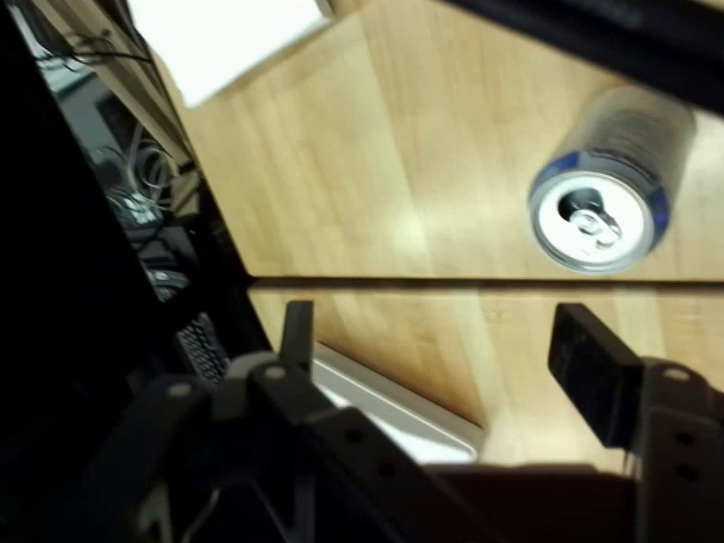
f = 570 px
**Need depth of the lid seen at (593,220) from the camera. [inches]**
10.7 inches.

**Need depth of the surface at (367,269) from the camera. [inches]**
21.3 inches.

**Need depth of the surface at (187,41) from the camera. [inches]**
17.6 inches.

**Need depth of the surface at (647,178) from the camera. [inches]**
10.3 inches.

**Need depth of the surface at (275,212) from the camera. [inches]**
22.4 inches.

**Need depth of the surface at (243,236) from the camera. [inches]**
24.1 inches.

